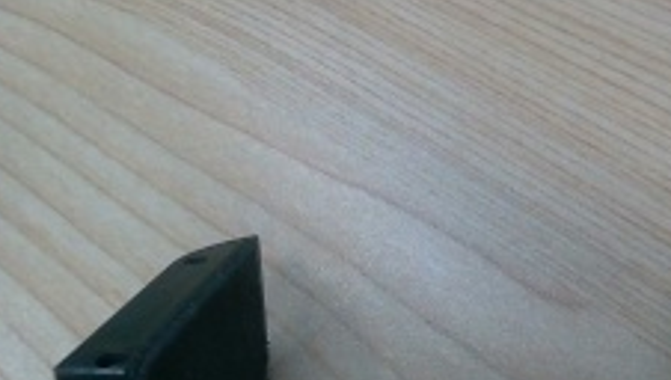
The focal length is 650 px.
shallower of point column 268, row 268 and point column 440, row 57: Point column 268, row 268.
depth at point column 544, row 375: 9.5 centimetres.
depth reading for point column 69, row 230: 12.3 centimetres.
